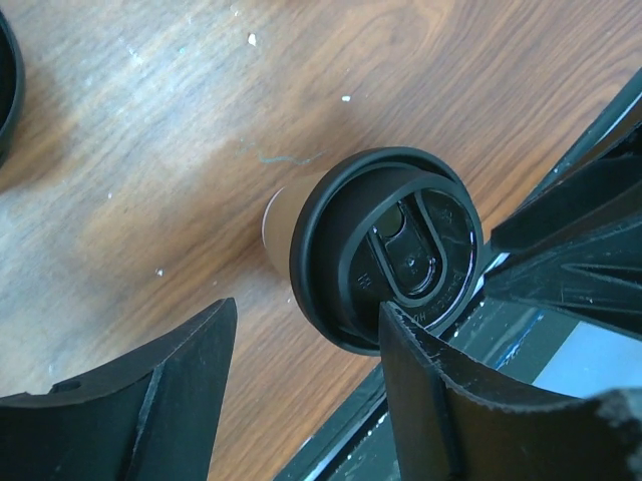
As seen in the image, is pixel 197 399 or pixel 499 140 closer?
pixel 197 399

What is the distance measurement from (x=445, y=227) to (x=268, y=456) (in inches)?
7.90

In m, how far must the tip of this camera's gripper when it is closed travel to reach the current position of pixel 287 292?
0.102

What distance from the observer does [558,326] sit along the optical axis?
1.218 ft

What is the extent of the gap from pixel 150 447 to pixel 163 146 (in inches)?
6.54

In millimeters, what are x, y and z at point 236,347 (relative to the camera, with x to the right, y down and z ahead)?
(-56, 63, 238)

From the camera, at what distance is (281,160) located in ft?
0.765

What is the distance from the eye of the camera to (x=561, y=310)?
0.534ft

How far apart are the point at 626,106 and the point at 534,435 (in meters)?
0.457

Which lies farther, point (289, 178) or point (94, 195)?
point (289, 178)

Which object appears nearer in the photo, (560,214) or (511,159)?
(560,214)

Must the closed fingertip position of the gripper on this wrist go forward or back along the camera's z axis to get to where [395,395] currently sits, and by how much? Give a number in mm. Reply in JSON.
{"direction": "back", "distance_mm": 34}

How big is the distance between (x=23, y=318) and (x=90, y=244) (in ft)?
0.153

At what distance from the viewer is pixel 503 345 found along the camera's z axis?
34.3 cm

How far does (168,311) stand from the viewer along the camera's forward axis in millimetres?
218

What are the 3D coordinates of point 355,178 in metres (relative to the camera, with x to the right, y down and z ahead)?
(0.011, -0.025, 0.152)

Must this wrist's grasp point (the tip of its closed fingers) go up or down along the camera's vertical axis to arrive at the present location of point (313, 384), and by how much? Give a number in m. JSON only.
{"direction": "down", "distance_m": 0.072}

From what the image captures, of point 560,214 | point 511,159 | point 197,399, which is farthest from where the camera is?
point 511,159

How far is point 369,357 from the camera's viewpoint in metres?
0.286

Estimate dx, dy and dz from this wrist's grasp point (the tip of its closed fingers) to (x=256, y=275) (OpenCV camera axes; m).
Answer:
(-0.035, -0.005, 0.089)

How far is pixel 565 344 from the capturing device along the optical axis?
381 mm

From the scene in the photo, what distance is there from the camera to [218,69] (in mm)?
210

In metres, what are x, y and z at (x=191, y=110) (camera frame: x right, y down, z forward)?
(-0.073, -0.071, 0.207)

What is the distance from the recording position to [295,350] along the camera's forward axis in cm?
25.7

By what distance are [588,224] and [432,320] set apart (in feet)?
0.221

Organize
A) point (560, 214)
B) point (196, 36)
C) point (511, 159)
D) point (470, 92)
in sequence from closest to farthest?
point (560, 214) < point (196, 36) < point (470, 92) < point (511, 159)

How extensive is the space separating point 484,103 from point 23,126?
0.290 meters
